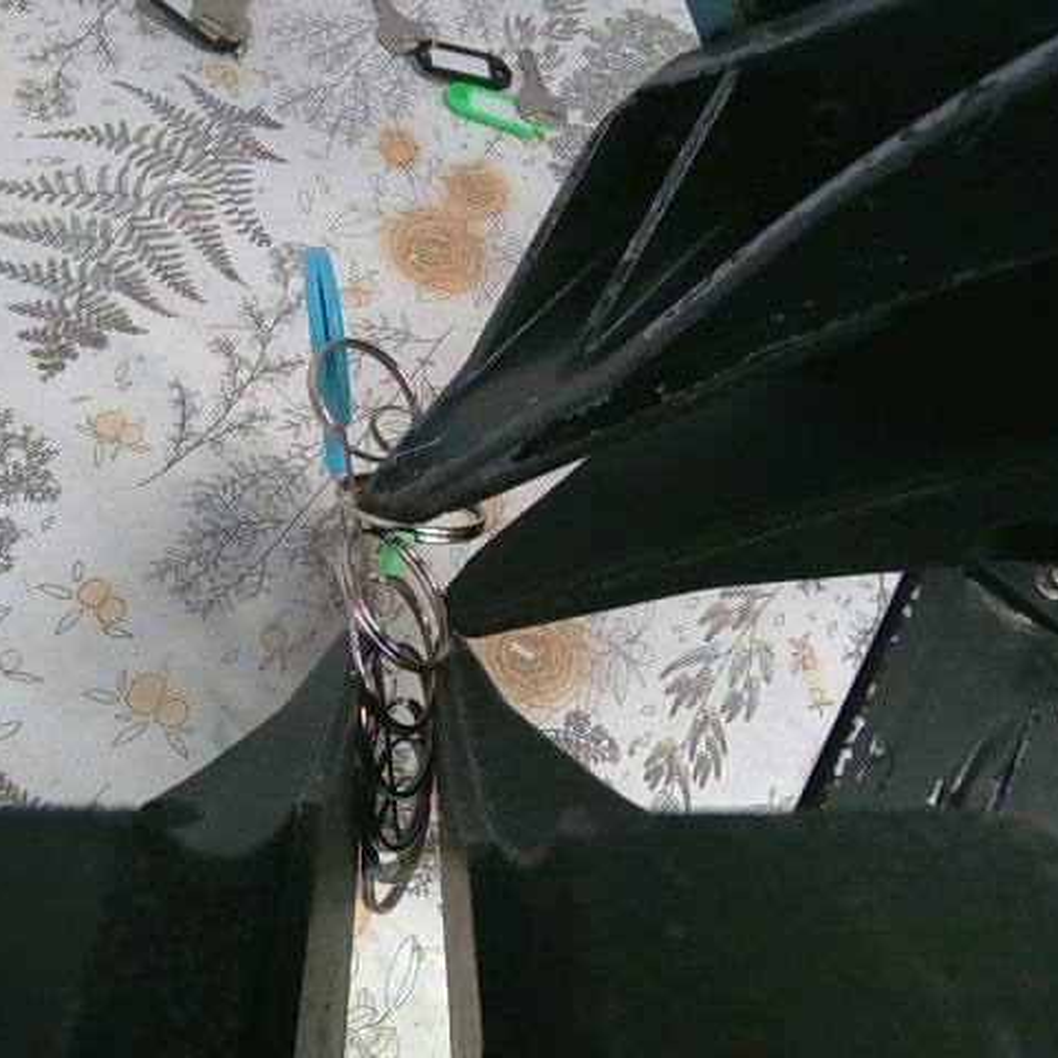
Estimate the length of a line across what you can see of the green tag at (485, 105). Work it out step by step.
Physical size ≈ 4.3 cm
Edge pixels: (447, 91), (533, 123)
Apparent size = √((533 − 447)² + (123 − 91)²) = 92 px
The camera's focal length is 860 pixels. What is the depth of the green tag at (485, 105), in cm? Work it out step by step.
Depth = focal length × physical size / apparent size = 860 × 4.3 / 92 = 40.2 cm
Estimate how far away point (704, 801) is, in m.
0.290
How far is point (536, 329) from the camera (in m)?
0.130
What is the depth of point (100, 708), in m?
0.255
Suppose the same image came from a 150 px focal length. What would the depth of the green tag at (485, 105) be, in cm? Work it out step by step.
Depth = focal length × physical size / apparent size = 150 × 4.3 / 92 = 7.0 cm
